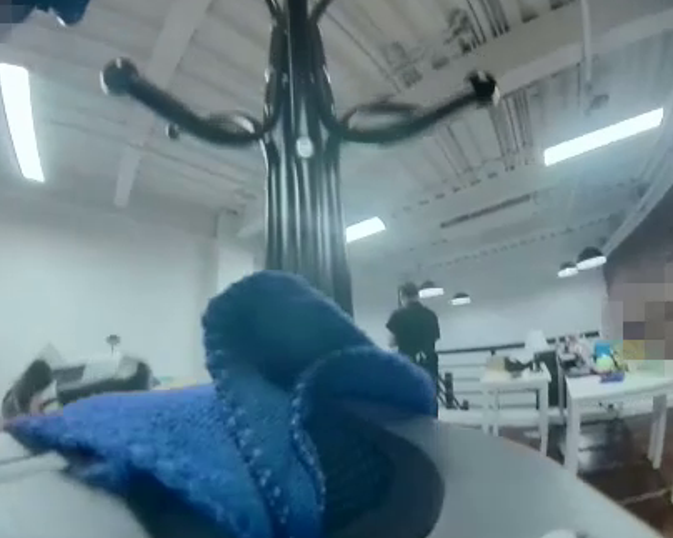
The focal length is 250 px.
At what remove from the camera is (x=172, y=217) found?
2847 mm

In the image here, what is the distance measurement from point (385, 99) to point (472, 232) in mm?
2917

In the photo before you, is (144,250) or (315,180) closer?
(315,180)

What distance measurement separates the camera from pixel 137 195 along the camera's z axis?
2.484m

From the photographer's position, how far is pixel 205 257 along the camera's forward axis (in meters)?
3.174

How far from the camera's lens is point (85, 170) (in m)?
1.946

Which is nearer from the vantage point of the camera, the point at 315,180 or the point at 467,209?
the point at 315,180

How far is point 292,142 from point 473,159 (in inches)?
127.37

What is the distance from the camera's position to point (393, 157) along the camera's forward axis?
2.637 meters

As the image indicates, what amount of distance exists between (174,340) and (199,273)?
94.4cm

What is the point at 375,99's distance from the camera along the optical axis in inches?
73.96

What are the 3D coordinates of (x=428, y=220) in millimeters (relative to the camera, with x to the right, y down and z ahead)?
(1381, -707, 3675)

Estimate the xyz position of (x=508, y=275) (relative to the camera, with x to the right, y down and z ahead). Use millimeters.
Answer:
(4349, 178, 5880)

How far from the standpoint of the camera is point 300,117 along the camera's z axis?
6.76 inches

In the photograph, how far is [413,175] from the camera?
9.875 feet

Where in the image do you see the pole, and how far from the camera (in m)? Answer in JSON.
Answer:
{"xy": [294, 160], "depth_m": 0.168}

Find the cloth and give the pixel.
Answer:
(282, 402)

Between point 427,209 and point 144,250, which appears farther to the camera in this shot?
point 427,209

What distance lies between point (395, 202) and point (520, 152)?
1.765m
